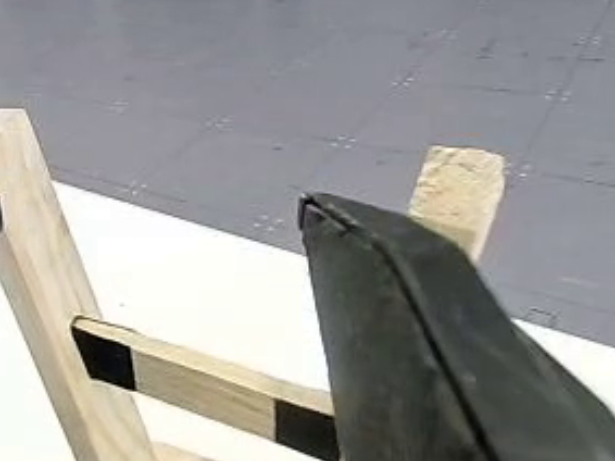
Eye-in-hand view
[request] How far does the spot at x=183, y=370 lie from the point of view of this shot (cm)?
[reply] Around 20.9 centimetres.
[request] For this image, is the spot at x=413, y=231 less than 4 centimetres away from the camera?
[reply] No.
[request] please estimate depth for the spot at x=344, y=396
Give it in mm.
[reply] Around 89 millimetres.
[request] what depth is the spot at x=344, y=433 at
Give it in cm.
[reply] Around 9.0 centimetres.
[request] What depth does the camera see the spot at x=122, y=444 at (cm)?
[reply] Around 27.7 centimetres.
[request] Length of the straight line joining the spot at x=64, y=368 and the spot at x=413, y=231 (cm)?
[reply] Around 18.2 centimetres.
